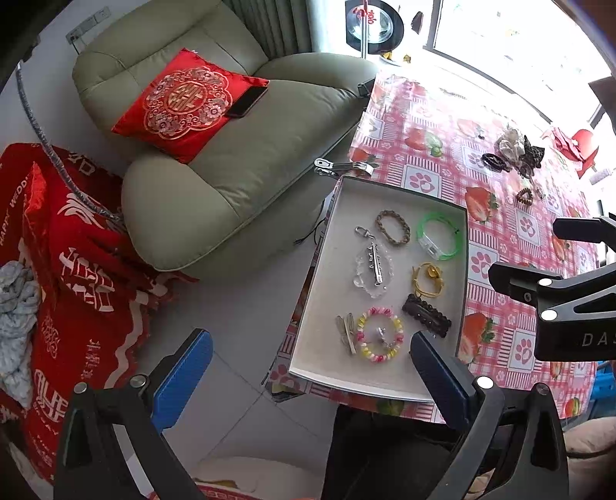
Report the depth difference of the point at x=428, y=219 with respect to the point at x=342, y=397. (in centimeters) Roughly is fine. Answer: The distance from the camera to the point at x=428, y=219 exceeds that to the point at x=342, y=397 by 7 centimetres.
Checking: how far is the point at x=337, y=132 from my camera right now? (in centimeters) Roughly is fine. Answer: The camera sees the point at x=337, y=132 at a depth of 62 centimetres.
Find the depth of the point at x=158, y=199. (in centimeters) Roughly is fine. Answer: The distance from the camera to the point at x=158, y=199 is 50 centimetres.
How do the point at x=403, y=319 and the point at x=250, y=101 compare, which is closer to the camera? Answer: The nearer to the camera, of the point at x=403, y=319 and the point at x=250, y=101, is the point at x=403, y=319.
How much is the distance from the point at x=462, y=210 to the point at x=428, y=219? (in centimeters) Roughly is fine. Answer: The Euclidean distance from the point at x=462, y=210 to the point at x=428, y=219 measures 6 centimetres.
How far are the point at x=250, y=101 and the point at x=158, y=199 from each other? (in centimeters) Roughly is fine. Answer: Straight-line distance, the point at x=250, y=101 to the point at x=158, y=199: 42 centimetres.
